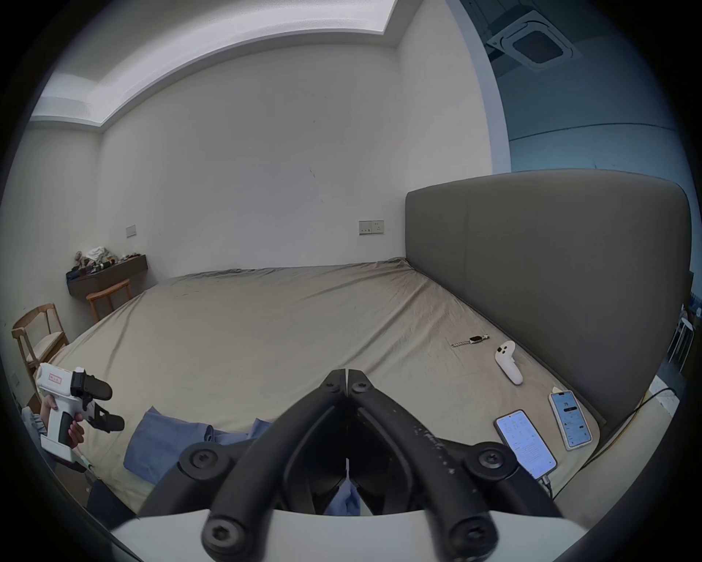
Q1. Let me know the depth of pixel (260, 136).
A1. About 44.8in from the camera.

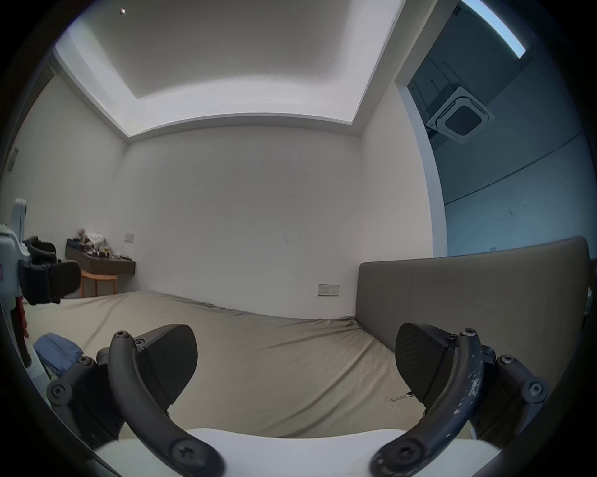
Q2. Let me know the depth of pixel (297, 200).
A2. About 60.5in from the camera.

